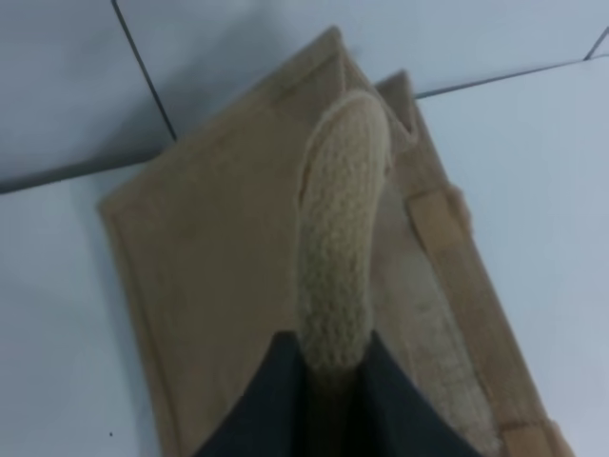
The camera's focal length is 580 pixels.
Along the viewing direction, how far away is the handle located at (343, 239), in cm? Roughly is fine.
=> 9 cm
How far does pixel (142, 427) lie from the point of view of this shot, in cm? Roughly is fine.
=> 47 cm
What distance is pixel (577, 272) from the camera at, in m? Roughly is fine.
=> 0.51 m
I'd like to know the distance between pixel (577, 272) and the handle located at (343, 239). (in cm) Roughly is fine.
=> 48 cm
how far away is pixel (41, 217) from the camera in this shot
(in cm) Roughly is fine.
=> 51 cm
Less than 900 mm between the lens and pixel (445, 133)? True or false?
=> true
